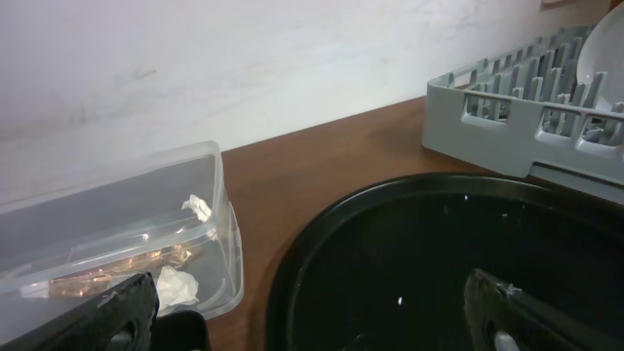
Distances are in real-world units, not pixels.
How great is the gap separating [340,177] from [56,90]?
0.459 meters

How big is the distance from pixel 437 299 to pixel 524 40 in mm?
779

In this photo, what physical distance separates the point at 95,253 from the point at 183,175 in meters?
0.148

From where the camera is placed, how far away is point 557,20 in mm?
780

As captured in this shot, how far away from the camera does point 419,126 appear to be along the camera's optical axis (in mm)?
593

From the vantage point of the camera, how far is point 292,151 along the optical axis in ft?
1.898

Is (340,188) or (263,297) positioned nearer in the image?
(263,297)

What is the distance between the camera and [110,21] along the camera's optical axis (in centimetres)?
47.1

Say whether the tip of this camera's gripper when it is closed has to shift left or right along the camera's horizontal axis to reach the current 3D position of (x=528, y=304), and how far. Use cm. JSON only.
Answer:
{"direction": "right", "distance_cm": 4.9}

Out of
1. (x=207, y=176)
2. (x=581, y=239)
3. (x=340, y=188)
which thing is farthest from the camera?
(x=340, y=188)

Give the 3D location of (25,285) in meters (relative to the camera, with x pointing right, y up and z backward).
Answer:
(-0.283, -0.107, -0.309)

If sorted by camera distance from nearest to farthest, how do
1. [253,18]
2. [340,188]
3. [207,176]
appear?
[207,176]
[340,188]
[253,18]

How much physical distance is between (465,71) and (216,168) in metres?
0.440

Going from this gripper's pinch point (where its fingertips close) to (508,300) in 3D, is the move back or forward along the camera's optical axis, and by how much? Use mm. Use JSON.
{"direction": "back", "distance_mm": 21}

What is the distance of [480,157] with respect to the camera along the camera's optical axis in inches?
17.58

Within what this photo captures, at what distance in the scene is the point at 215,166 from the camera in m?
0.335

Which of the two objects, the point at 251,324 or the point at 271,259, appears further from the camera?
the point at 271,259

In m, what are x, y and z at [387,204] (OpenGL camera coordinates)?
(0.094, -0.035, -0.401)

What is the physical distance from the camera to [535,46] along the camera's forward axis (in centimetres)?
58.4

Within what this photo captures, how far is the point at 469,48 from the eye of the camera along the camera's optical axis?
2.369 feet

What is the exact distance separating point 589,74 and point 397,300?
47.3cm

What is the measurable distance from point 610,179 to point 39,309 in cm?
59.0

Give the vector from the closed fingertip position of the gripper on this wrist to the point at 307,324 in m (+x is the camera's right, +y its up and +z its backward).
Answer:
(-0.004, -0.095, -0.179)

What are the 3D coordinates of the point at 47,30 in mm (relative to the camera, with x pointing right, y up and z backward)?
(-381, 209, -450)

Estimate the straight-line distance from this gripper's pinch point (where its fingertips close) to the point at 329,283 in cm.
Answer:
22.6

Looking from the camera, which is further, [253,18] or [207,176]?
[253,18]

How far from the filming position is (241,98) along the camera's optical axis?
589 millimetres
